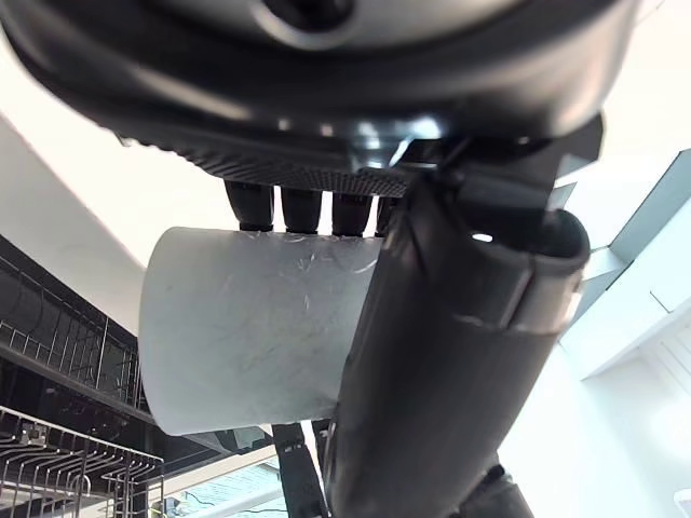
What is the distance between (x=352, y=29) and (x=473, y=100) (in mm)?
19

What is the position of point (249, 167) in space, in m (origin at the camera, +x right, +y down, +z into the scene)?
(-0.024, -0.022, 0.071)

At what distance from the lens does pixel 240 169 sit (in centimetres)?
7.4

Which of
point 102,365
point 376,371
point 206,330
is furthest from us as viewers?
point 102,365

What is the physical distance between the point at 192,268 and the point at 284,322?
0.104 feet

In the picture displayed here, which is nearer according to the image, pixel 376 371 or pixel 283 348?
pixel 376 371

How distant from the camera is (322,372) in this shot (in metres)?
0.099

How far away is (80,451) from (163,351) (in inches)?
17.65

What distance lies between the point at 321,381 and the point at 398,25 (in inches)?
3.48

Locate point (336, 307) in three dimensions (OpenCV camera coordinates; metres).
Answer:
(-0.007, 0.011, 0.101)

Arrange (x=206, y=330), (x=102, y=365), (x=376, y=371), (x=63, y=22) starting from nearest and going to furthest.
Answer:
(x=63, y=22) < (x=376, y=371) < (x=206, y=330) < (x=102, y=365)

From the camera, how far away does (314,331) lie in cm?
9.9

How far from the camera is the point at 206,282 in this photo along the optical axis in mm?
98

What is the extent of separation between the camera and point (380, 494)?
0.066 meters

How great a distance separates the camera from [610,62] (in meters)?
0.044

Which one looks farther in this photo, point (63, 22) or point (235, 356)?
point (235, 356)

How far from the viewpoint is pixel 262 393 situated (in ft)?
0.325

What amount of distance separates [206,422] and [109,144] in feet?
0.639

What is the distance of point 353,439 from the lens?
2.67 inches

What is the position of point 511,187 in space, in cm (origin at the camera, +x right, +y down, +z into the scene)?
(2.4, -1.3, 5.3)

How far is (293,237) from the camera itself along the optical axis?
0.365 ft

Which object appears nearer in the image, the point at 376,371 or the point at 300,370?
the point at 376,371
